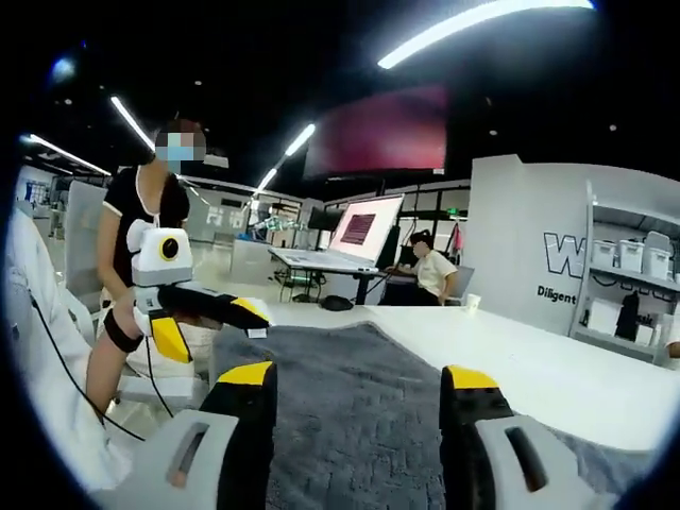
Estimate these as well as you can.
How far from the camera would you say the towel located at column 352, row 404 is, in meters?
Answer:
0.22 m
How far back from the lens is the spot at pixel column 426, row 349, in meters?
Answer:
0.43 m
Does the spot at pixel column 251, row 219 appear deeper in the image than the spot at pixel column 368, row 316? (Y/N)
Answer:
Y
What's the camera depth reading for the spot at pixel column 424, row 216, in meters?
Answer:
4.24 m
Has the spot at pixel column 224, row 234 got more than 10 m of space between it and the camera? (Y/N)
Answer:
N
